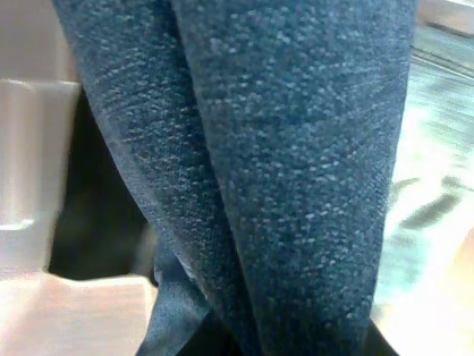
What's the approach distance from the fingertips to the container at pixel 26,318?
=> About 14.9 cm along the axis.
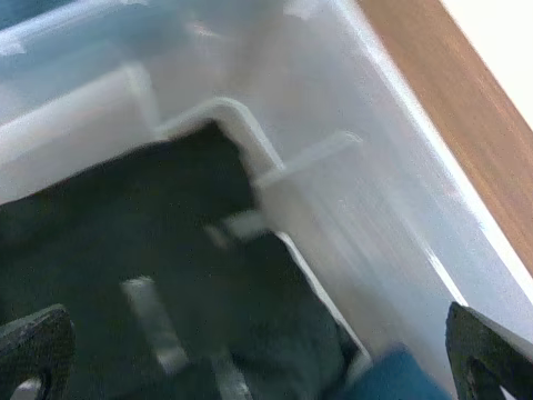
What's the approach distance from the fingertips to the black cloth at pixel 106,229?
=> About 8.9 cm along the axis.
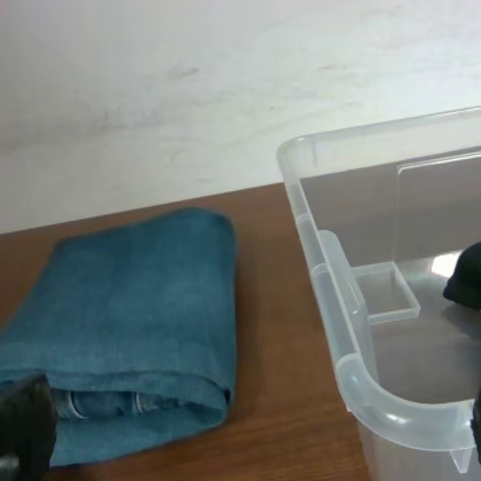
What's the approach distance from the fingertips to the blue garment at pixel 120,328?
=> About 18.6 cm along the axis.
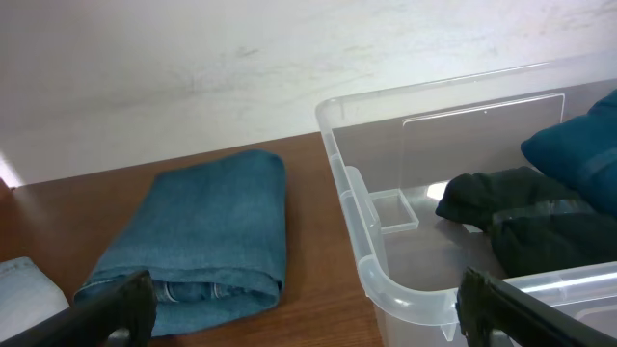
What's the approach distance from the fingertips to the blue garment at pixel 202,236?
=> About 18.6 cm along the axis.
